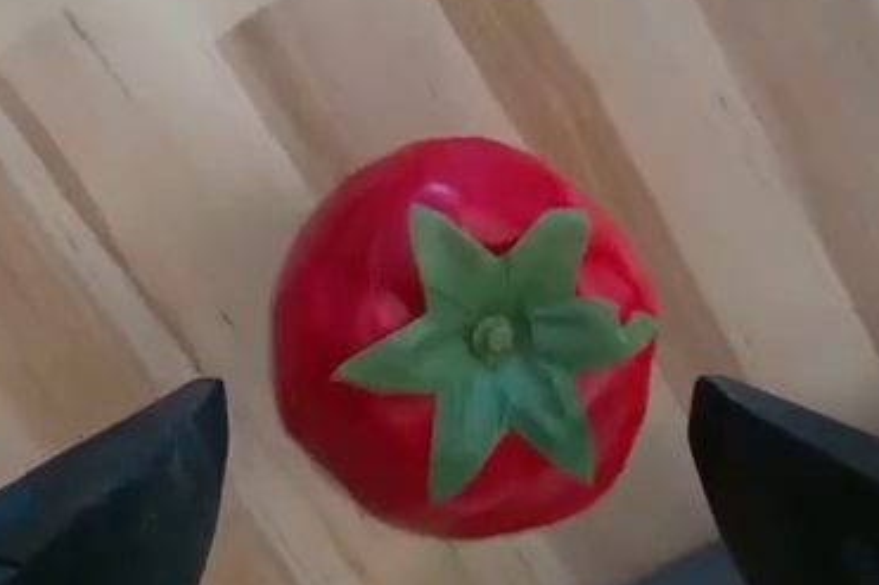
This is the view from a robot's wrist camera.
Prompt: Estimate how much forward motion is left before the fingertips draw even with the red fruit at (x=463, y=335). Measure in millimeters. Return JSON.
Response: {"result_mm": 8}

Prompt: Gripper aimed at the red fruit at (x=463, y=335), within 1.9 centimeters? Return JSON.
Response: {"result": true}

